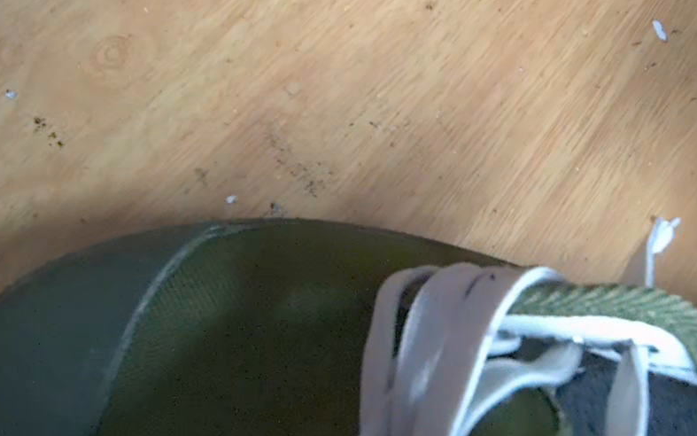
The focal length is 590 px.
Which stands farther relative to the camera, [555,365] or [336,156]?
[336,156]

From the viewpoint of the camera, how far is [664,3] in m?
0.210

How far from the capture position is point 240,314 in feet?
0.534

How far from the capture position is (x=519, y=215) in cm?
19.6

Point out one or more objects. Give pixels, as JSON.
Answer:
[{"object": "shoe", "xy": [147, 422]}, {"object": "laces", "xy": [404, 422]}]

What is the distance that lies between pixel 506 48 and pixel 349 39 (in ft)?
0.181

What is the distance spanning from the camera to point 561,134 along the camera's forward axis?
0.201 metres

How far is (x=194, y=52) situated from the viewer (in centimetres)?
20.4

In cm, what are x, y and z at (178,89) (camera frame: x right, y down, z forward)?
(-5.1, -3.8, 20.2)

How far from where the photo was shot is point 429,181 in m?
0.198

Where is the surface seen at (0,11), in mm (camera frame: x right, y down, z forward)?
(-103, -59, 205)

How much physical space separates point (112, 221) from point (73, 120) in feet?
0.105

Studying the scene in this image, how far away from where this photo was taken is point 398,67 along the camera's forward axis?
20.4 centimetres

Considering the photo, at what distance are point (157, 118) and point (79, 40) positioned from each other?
33mm

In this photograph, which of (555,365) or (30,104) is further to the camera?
(30,104)

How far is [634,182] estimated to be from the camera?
0.199 metres

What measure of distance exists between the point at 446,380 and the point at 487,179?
117 millimetres
